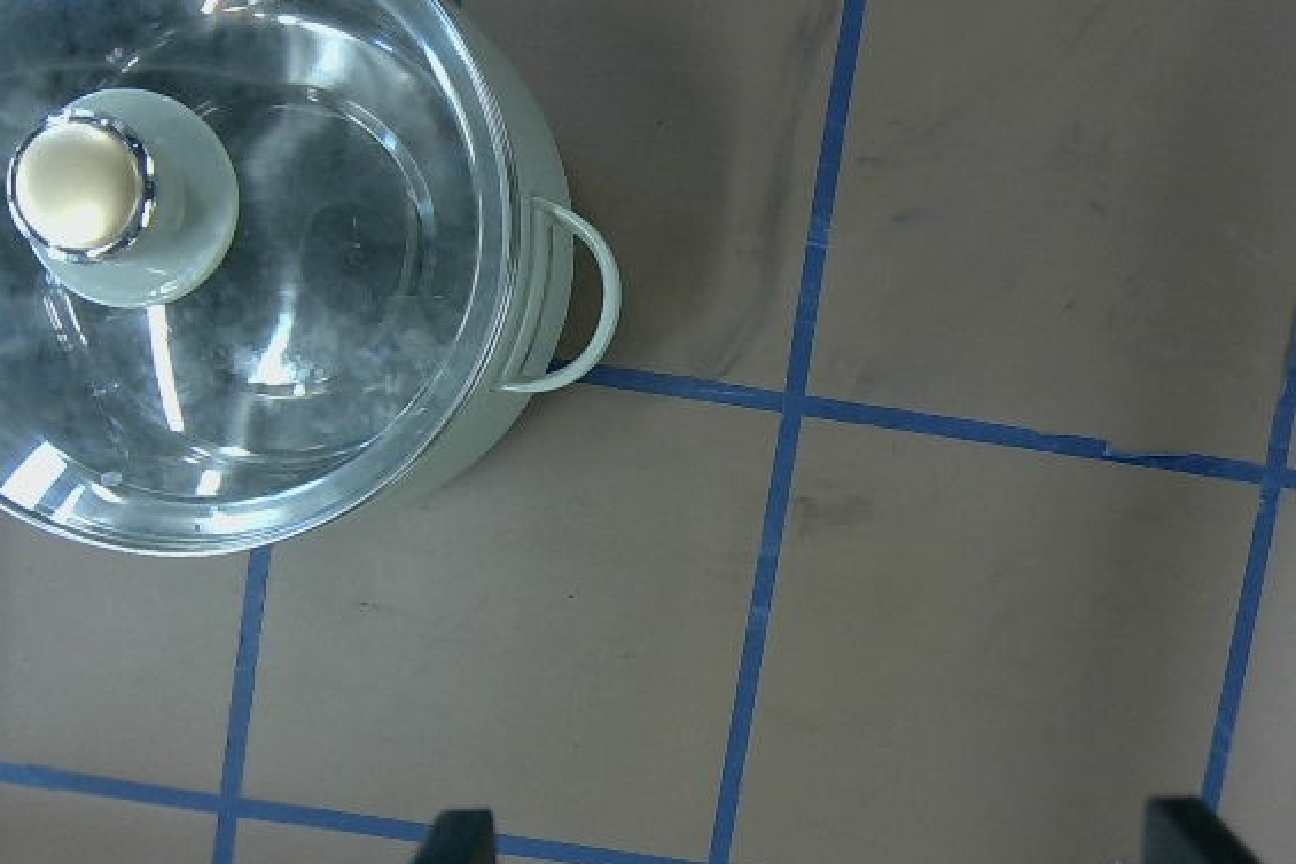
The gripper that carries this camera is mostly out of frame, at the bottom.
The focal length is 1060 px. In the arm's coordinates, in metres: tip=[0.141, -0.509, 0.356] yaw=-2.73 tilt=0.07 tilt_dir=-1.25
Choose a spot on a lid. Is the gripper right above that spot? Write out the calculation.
Lid: pixel (255, 228)
Where the gripper would land: (756, 532)
Offset right in the image ≈ -0.183 m
Offset up in the image ≈ 0.130 m
Image right, in the arm's axes = (cos(yaw), sin(yaw)) = (cos(-2.73), sin(-2.73)) = (-0.916, -0.400)
Image up, in the arm's axes = (-sin(yaw), cos(yaw)) = (0.400, -0.916)
Move = offset right · image right + offset up · image up = -0.183 · (-0.916, -0.400) + 0.130 · (0.400, -0.916) = (0.220, -0.046) m
New position = tip + move = (0.141, -0.509) + (0.220, -0.046) = (0.361, -0.555) m
Distance to move = √(0.220² + (-0.046)²) = 0.225 m
Lined up (within 0.02 m)? 0.225 ≥ 0.02, so no
